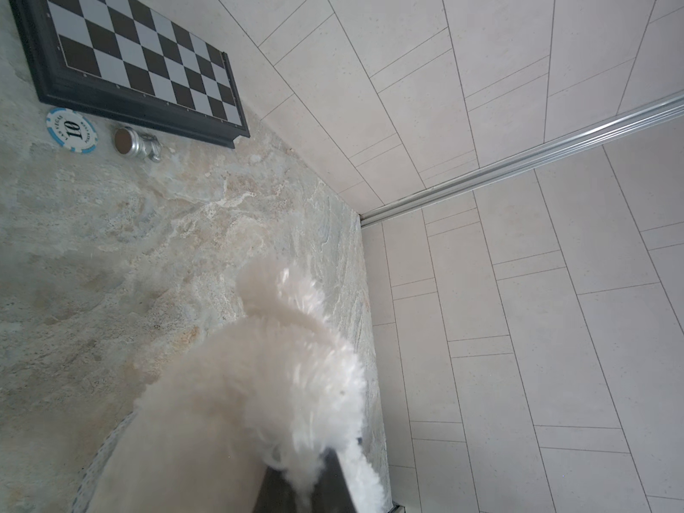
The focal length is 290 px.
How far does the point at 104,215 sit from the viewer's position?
25.8cm

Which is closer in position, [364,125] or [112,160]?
[112,160]

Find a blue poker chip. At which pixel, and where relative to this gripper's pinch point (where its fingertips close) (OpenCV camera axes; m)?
(72, 131), offset (-0.245, -0.170, 0.158)

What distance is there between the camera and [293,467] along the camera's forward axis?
6.6cm

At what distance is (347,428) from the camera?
7.7 cm

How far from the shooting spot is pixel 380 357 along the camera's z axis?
823mm

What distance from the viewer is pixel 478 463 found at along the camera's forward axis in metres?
0.665

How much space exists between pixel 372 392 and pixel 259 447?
685 mm

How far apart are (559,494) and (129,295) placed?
825 mm

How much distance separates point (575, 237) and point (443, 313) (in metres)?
0.316

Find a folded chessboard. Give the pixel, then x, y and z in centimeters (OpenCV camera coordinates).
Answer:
(137, 58), at (-22.4, -20.2, 29.5)

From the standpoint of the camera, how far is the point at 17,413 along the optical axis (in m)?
0.171

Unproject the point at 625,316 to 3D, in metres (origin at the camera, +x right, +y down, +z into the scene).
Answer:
(0.549, 0.113, 0.642)

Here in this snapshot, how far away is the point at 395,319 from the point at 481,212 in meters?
0.348

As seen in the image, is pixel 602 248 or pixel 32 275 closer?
pixel 32 275

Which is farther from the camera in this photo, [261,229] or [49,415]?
[261,229]

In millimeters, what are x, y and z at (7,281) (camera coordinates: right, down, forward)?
(-255, 17, 184)

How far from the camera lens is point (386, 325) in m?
0.841

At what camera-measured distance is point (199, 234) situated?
35.5 cm
